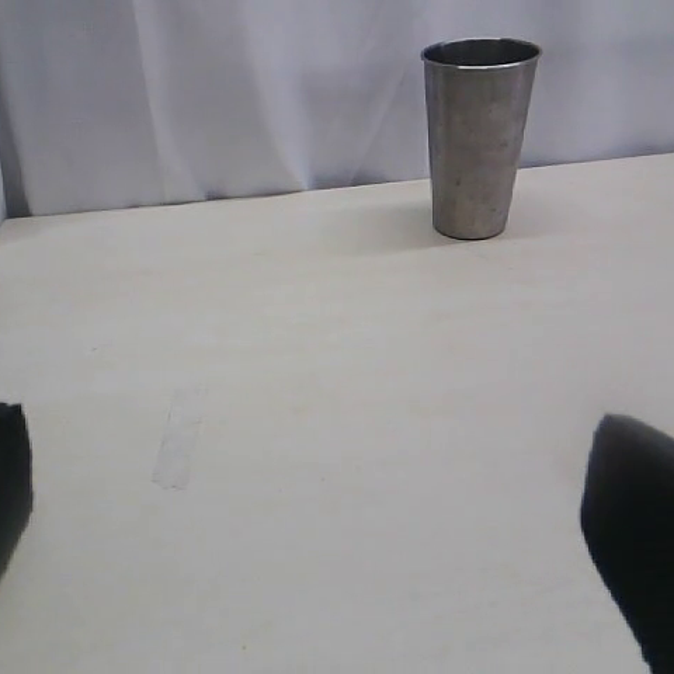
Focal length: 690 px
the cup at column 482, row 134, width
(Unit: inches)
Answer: Best guess: 2.8 in.
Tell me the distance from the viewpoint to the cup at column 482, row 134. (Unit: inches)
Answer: Its depth is about 20.0 in.
